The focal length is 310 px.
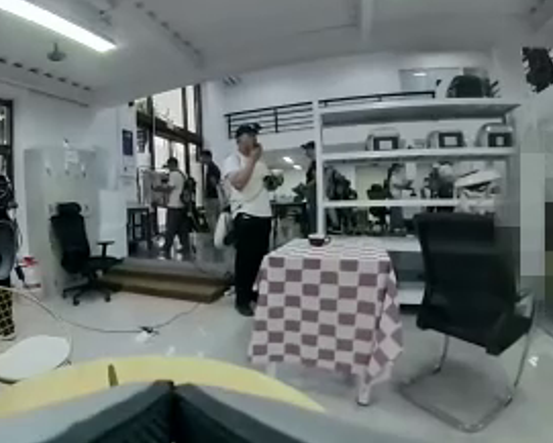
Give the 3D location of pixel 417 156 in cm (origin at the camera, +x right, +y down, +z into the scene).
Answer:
(129.0, -57.8, 287.6)

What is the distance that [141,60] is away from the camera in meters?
3.527

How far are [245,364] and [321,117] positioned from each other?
2.292 meters

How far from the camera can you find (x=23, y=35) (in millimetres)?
2251

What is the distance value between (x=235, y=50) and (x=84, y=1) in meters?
1.925

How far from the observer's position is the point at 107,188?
15.530ft

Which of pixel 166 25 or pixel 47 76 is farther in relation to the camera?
pixel 47 76

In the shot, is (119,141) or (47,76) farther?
(119,141)

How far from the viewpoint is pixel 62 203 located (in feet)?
11.107

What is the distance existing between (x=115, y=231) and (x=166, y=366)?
174.74 inches

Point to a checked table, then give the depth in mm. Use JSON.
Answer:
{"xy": [325, 299], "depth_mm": 1573}

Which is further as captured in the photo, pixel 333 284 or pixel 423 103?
pixel 423 103

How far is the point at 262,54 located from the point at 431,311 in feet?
10.788

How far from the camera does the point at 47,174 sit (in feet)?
10.296

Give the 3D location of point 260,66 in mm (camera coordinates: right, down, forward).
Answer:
(-121, -1918, 3702)

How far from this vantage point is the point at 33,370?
845 millimetres

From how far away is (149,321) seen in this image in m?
2.658

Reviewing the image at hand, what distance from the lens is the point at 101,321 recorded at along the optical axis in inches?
100.98
